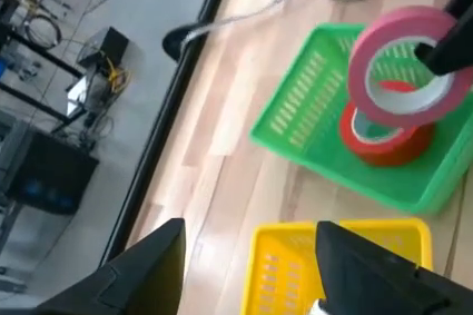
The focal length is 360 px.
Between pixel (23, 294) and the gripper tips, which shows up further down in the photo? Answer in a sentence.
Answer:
In the photo, pixel (23, 294) appears further down.
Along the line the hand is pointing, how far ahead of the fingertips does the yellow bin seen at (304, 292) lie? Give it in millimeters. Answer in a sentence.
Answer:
Measured along the approach axis, the fingertips are short of the yellow bin seen at (304, 292) by 126 mm.
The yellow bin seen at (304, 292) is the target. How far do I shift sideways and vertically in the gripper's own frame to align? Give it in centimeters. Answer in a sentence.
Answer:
The sideways and vertical offset from the gripper's axis to the yellow bin seen at (304, 292) is 5.4 cm right and 12.1 cm down.
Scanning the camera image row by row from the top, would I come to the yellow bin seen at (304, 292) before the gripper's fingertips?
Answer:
No.
